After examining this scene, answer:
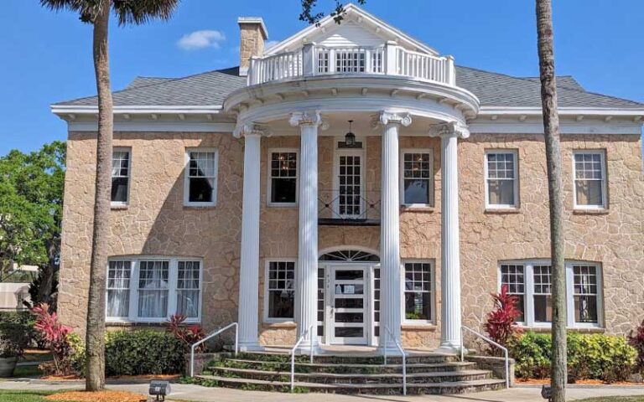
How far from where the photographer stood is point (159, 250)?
65.3ft

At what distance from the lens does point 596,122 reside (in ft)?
64.2

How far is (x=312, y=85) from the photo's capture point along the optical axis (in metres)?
16.8

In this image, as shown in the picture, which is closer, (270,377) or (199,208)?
(270,377)

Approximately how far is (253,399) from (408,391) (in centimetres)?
362

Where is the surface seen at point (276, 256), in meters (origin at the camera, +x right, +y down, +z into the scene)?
(-1.37, 1.68, 19.72)

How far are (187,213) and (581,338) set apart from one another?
11703 mm

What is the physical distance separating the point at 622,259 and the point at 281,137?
1075 centimetres

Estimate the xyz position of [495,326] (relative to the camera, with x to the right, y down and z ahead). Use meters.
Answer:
(4.64, 3.34, 17.48)

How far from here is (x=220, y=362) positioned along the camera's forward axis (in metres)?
16.5

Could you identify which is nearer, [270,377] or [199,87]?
[270,377]

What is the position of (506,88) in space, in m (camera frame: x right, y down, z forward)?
(6.09, -3.73, 21.72)

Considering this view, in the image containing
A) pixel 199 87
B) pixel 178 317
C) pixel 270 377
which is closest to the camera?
pixel 270 377

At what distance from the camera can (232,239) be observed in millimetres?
19750

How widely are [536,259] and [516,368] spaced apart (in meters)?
3.87

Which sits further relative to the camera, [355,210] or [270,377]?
[355,210]

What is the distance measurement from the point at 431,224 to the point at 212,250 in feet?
21.7

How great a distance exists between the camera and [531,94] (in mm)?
20922

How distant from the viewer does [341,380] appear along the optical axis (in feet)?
49.4

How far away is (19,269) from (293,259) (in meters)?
23.4

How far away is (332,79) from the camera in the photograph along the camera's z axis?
16625 millimetres

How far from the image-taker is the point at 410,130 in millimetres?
19453

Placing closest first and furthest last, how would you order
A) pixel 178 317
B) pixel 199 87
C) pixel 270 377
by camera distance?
pixel 270 377 → pixel 178 317 → pixel 199 87
